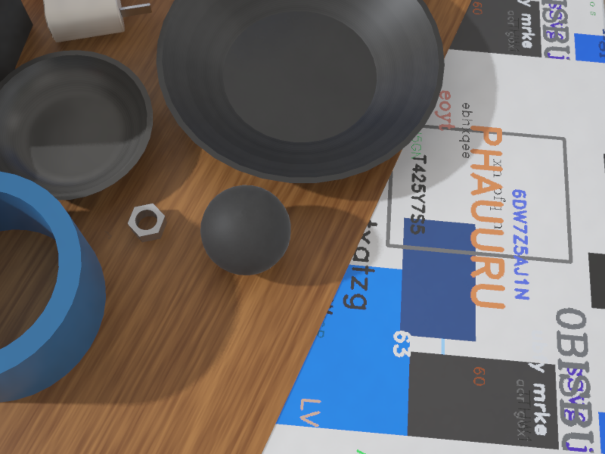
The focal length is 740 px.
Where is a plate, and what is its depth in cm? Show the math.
Position in the image: (300, 82)
Edge pixels: (162, 91), (440, 91)
Size in the image = 440 - 162 = 278 px
True size ≈ 14.2 cm
Distance from the camera = focal length × true size / size in the image = 740 × 14.2 / 278 = 37.8 cm
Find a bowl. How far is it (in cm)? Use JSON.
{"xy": [72, 122], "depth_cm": 38.7}
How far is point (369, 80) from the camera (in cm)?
40.2
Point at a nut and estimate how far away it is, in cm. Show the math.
Position in the image: (143, 213)
Edge pixels: (134, 208), (160, 237)
Size in the image = √((160 - 134)² + (237 - 208)²) = 39 px
True size ≈ 2.0 cm
Distance from the camera = focal length × true size / size in the image = 740 × 2.0 / 39 = 37.9 cm
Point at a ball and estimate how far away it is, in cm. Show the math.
Position in the image: (245, 230)
Edge pixels: (200, 230), (290, 230)
Size in the image = 290 - 200 = 90 px
True size ≈ 4.1 cm
Distance from the camera = focal length × true size / size in the image = 740 × 4.1 / 90 = 33.7 cm
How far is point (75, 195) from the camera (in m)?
0.357
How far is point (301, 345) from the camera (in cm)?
35.1
